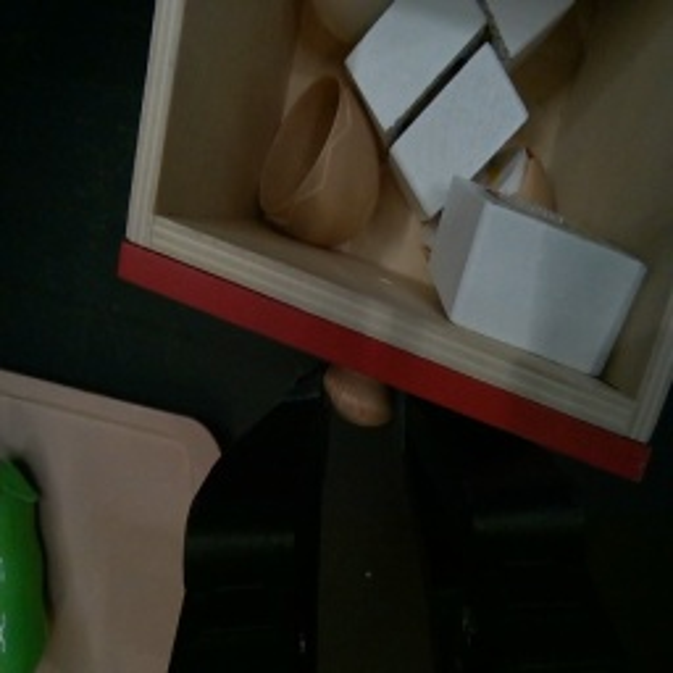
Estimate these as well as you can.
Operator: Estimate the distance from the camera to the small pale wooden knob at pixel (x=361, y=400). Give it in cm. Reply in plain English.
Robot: The distance between the lens and the small pale wooden knob at pixel (x=361, y=400) is 11.0 centimeters.
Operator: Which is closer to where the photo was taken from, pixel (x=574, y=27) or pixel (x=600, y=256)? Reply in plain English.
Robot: Out of pixel (x=574, y=27) and pixel (x=600, y=256), closest to the camera is pixel (x=600, y=256).
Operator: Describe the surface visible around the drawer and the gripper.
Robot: It is a very dark, nearly black surface, with a pale pinkish flat item lying on it at the lower left.
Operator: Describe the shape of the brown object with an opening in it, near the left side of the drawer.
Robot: It is rounded like an egg, with a hollow, slanted opening.
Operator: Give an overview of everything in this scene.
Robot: A wooden drawer with a red front holds several white blocks and some tan, rounded pieces, and a dark gripper is at its small round knob. At the lower left, a bright green object rests on a pale pinkish board or mat. The scene is dimly lit, with a dark background.
